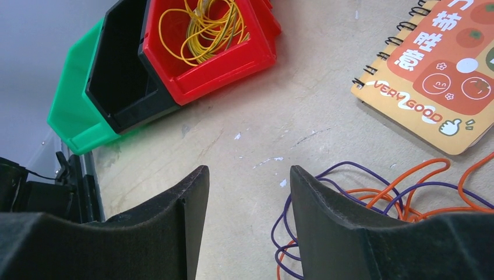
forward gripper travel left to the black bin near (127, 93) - 20 cm
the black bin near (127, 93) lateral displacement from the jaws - left: 17 cm
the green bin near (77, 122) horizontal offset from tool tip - left: 28 cm
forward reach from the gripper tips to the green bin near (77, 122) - 20 cm
